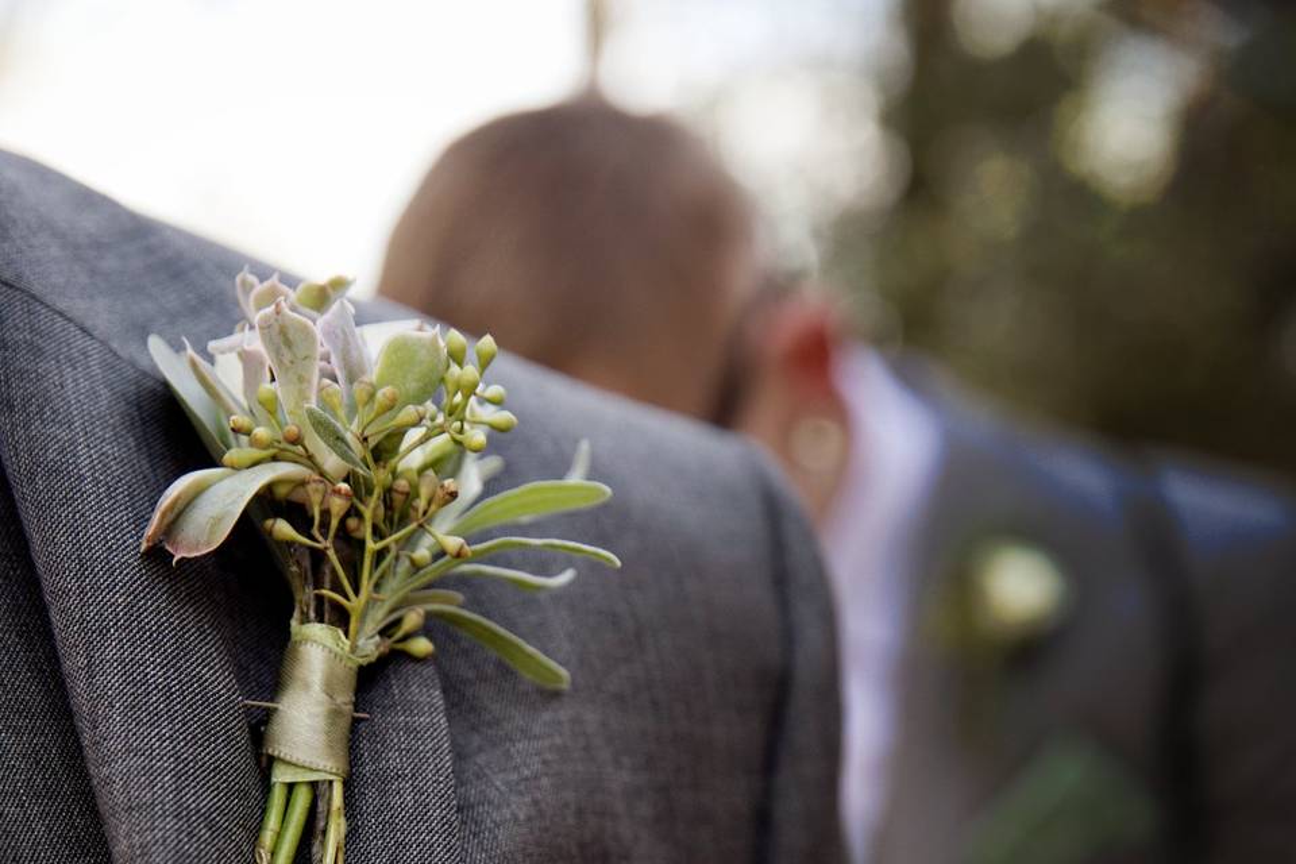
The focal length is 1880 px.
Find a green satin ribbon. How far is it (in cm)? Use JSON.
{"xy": [315, 701], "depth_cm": 37.6}
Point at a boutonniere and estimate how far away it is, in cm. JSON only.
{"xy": [994, 624], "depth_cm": 86.2}
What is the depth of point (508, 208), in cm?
65.4
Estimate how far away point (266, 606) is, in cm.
39.3
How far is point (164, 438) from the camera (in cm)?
38.7
